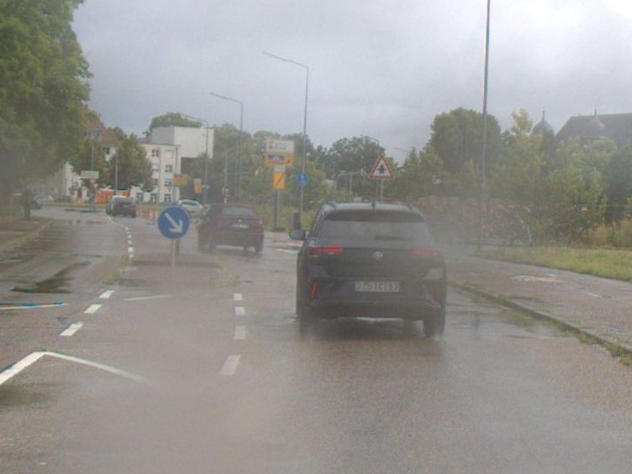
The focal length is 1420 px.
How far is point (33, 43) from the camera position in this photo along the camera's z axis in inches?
2230

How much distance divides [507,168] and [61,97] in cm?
2322

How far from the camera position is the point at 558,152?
226ft

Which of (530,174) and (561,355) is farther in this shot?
(530,174)

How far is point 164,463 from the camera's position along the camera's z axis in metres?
8.92

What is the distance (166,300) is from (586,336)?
8.29m

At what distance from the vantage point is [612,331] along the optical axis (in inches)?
687

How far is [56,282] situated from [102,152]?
93.0 inches

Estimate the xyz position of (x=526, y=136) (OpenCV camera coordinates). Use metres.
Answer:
(10.32, -4.70, 68.92)

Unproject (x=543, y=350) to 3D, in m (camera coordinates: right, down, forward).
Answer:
(2.56, 1.22, 15.82)

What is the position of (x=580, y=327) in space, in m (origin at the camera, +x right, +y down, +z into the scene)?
(3.52, 1.15, 18.63)

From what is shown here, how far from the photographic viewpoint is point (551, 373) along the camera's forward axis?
44.8ft

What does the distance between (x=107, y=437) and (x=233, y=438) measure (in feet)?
2.80

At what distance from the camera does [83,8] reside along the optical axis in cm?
6057

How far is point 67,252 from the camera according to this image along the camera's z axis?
1020 inches

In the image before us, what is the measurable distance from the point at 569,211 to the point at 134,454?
198 ft

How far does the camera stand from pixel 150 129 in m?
26.1

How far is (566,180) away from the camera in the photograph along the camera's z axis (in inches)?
2679

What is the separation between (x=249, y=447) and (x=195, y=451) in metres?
0.36
